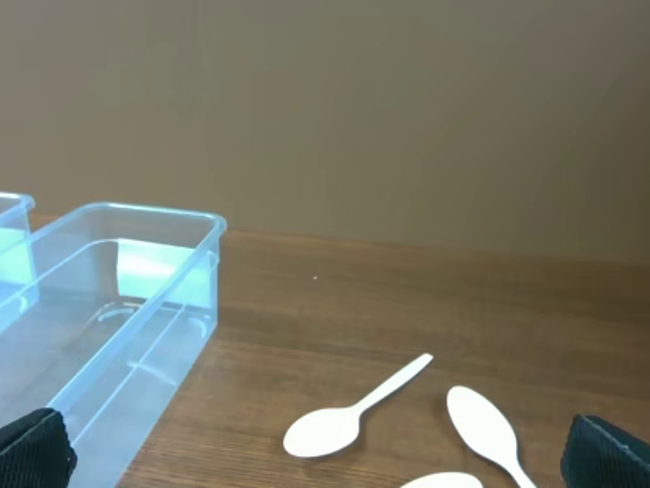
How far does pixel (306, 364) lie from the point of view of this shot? 41.2 cm.
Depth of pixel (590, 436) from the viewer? 8.7 cm.
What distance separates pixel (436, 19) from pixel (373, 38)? 6.6 cm.
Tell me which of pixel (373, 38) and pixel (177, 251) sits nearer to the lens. Pixel (177, 251).
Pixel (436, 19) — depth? 52.5 cm.
